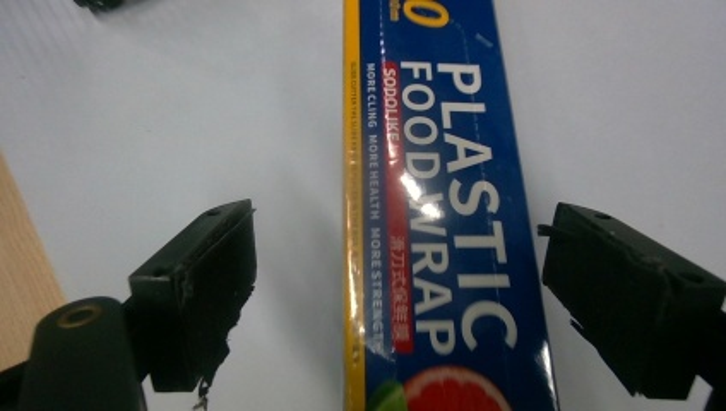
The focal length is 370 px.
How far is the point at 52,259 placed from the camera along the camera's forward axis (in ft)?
0.498

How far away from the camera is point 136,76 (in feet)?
0.586

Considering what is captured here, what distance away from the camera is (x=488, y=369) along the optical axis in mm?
90

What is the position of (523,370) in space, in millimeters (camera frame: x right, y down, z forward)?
(39, 41, 91)

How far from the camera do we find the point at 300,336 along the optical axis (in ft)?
0.473

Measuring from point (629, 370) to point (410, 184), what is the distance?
2.51 inches

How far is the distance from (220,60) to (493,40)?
129 millimetres

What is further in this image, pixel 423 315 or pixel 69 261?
pixel 69 261

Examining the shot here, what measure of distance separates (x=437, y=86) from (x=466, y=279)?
6.0 centimetres

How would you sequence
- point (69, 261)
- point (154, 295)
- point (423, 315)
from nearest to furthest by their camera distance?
point (154, 295), point (423, 315), point (69, 261)

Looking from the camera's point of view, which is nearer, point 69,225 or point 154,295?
point 154,295

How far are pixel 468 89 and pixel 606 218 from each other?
0.185 ft

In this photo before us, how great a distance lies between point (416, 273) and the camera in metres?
0.097

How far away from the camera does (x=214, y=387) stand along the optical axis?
0.454ft

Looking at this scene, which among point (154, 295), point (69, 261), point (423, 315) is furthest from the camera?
point (69, 261)

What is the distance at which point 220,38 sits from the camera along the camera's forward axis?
18.6 cm

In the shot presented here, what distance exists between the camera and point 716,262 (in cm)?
15.4

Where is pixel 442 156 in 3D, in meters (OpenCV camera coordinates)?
(0.023, -0.014, 0.109)

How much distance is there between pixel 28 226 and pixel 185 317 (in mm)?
143

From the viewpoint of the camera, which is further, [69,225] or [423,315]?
[69,225]

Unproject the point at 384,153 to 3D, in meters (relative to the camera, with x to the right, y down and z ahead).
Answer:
(0.006, -0.015, 0.109)

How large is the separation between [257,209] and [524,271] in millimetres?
108

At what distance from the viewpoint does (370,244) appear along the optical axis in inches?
3.95
